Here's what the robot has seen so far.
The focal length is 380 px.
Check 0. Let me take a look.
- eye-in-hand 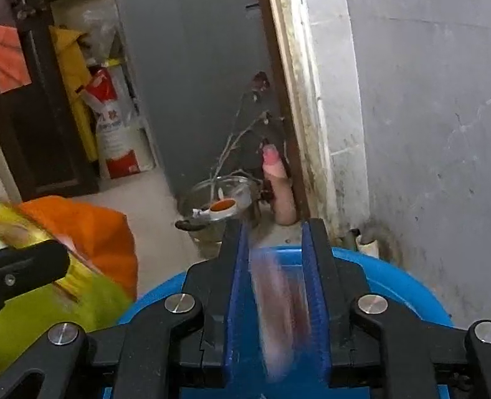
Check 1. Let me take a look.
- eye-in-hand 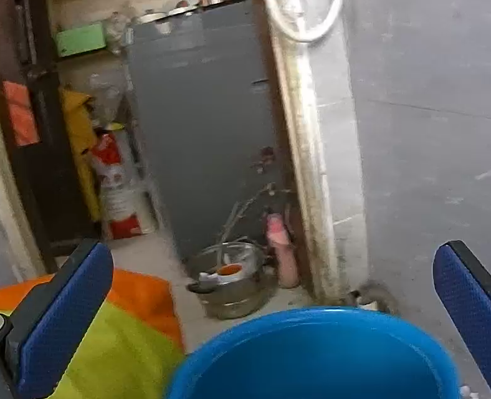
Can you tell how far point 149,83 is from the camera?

108.3 cm

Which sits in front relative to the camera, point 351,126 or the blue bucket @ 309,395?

The blue bucket @ 309,395

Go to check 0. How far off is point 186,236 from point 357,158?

58.9 cm

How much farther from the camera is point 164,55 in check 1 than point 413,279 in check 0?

76.8 cm

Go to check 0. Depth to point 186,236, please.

119.6 cm

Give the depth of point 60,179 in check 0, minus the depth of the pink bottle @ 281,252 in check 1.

40.7 cm

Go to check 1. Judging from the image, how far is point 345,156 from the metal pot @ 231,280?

45.6 cm

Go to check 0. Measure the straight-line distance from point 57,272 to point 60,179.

155.6 cm

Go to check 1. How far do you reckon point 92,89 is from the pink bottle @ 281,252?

116.9 cm

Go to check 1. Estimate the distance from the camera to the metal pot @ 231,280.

105.1 cm

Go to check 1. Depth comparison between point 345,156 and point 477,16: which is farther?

Point 345,156

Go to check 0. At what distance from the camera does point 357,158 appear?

88.4 cm

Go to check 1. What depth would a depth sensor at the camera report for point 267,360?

43.9 cm

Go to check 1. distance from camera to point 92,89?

164.5 cm

